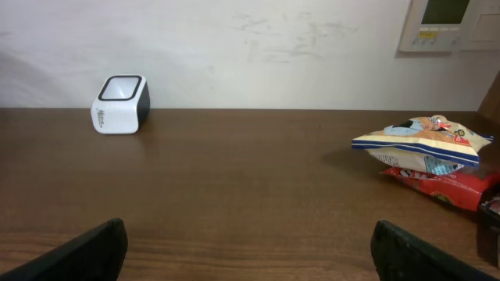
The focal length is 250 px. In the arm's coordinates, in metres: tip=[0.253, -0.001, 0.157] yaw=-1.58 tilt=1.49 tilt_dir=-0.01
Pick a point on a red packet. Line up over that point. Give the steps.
Red packet: pixel (457, 187)
Going straight down, the gripper lands: below the picture
Error right in the picture: about 0.261 m
Error up in the picture: about 0.181 m
Picture right, in the arm's axes = (cos(yaw), sin(yaw)) = (cos(-1.58), sin(-1.58)) = (-0.009, -1.000)
Picture up, in the arm's axes = (-sin(yaw), cos(yaw)) = (1.000, -0.009)
Move = error right * picture right + error up * picture up = 0.261 * (-0.009, -1.000) + 0.181 * (1.000, -0.009) = (0.179, -0.263) m
Goal = tip + move = (0.253, -0.001) + (0.179, -0.263) = (0.432, -0.264) m
Distance to move = sqrt(0.179^2 + (-0.263)^2) = 0.318 m
Already lined up (within 0.02 m)? 0.318 >= 0.02, so no
